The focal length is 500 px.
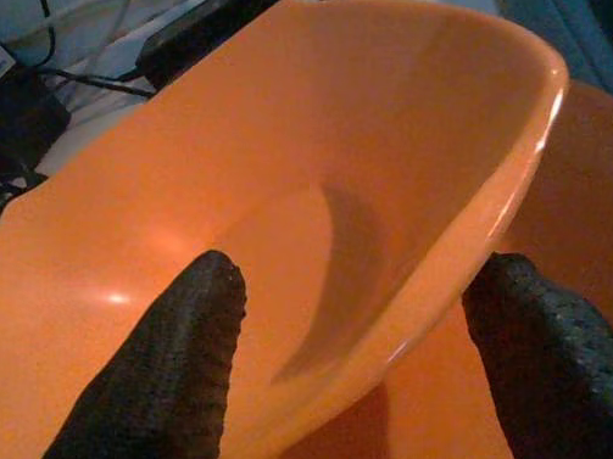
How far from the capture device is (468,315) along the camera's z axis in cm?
10.0

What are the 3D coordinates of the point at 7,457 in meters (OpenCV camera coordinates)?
(-0.083, 0.063, 0.134)

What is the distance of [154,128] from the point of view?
22.9 centimetres

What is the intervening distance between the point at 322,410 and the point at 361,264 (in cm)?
10.0

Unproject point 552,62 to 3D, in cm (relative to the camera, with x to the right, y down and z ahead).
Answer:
(4.9, -3.3, 9.8)

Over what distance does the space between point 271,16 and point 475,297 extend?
6.64 inches

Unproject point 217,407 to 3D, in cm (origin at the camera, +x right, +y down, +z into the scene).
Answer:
(-1.5, 2.9, 7.9)

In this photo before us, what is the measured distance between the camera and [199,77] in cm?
22.8

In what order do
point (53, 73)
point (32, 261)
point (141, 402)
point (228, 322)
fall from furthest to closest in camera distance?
point (53, 73)
point (32, 261)
point (228, 322)
point (141, 402)

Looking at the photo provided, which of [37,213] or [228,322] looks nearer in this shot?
[228,322]

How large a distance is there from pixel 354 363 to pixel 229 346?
0.026 metres

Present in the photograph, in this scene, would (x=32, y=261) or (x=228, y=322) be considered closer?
(x=228, y=322)

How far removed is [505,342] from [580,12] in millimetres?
213

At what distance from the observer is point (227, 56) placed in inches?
8.85

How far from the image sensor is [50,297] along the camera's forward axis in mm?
195

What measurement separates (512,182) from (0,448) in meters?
0.149

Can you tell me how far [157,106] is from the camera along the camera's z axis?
0.230 meters

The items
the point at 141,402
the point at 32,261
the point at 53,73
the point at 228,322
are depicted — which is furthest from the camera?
the point at 53,73

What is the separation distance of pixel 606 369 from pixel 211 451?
5.7cm

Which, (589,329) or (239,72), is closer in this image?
(589,329)

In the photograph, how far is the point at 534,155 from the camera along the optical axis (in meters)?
0.083

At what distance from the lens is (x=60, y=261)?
0.205m

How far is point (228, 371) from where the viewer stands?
0.088 meters
